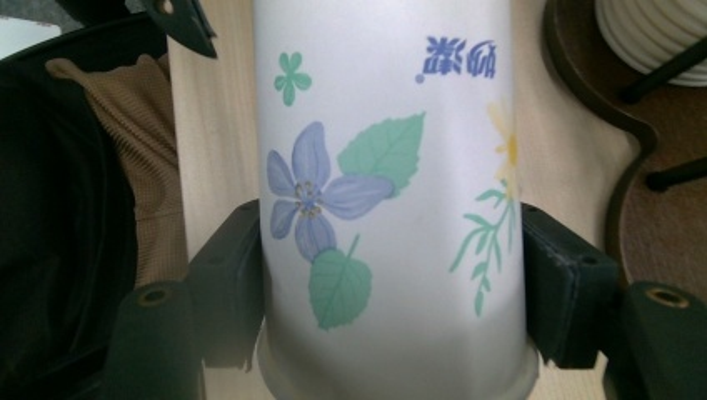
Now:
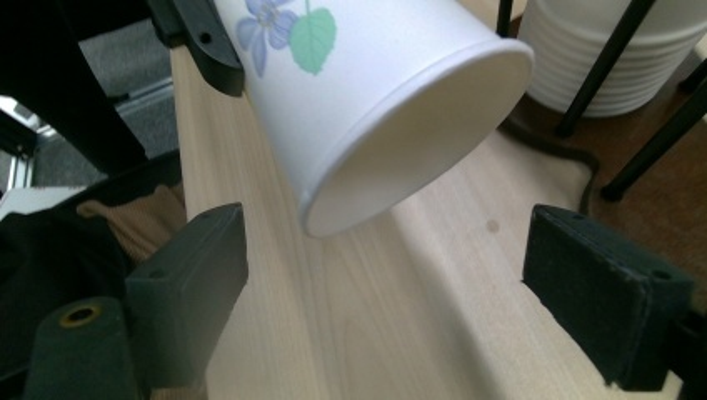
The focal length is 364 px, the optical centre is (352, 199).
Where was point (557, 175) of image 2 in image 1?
[602, 145]
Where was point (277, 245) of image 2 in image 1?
hidden
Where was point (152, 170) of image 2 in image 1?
[135, 28]
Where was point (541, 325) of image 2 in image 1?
hidden
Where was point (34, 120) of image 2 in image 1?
out of view
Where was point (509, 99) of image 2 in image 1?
moved
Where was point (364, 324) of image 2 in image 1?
hidden
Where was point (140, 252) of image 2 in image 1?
[122, 132]
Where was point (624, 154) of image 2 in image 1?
[689, 137]
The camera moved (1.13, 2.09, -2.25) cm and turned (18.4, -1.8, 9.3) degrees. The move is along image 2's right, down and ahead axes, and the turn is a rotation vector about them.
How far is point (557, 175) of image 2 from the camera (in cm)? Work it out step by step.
Same point in image 1: (602, 145)
Lens distortion: small
Corrected for the turn = (602, 145) rotated by (-18.4, 1.8, -9.3) degrees = (613, 221)
Disparity in x = 613 − 557 = 56 px
Pixels from centre = 613 − 352 = 261 px
Depth = (focal length × move right − pixels from centre × move ahead) / disparity = (364 × 1.13 − 261 × (-2.25)) / 56 = (411.32 − (-587.25)) / 56 = 998.57 / 56 = 17.8 cm
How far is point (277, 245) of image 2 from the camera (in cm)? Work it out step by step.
Same point in image 1: hidden, so can't triangulate
Depth by eye ≈ 18.7 cm
